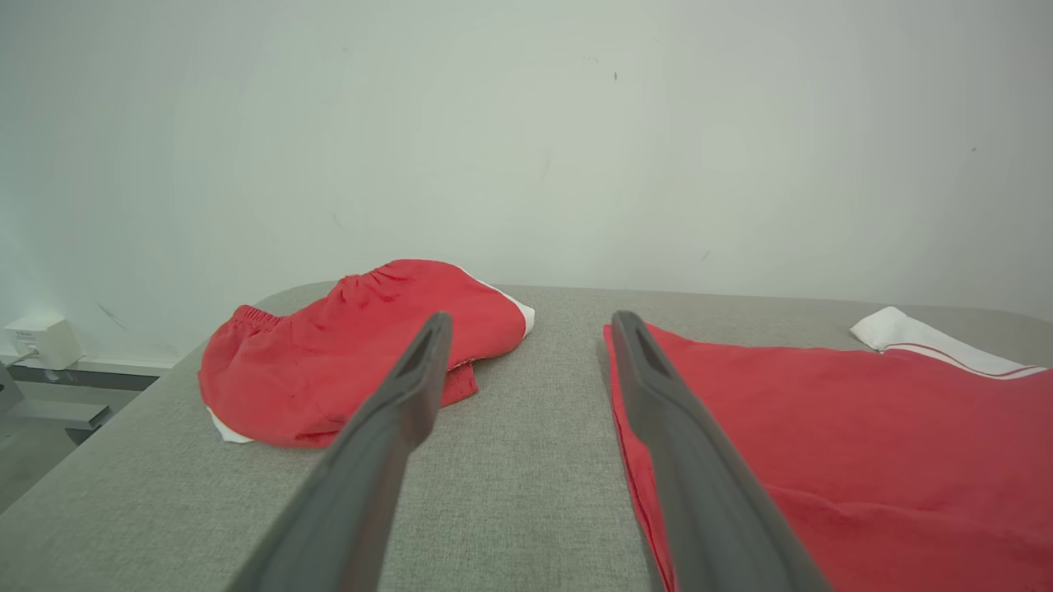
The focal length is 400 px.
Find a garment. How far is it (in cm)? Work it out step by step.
Location: (294, 367)
Edge pixels: (204, 399), (524, 305)
Size in pixels = sqrt((524 - 204)^2 + (399 - 305)^2) = 334 px
Real size: about 24.5 cm
Depth = focal length * real size / size in pixels = 400 * 24.5 / 334 = 29.3 cm
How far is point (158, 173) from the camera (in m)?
0.584
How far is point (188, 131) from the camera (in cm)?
56.1
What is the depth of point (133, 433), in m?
0.264
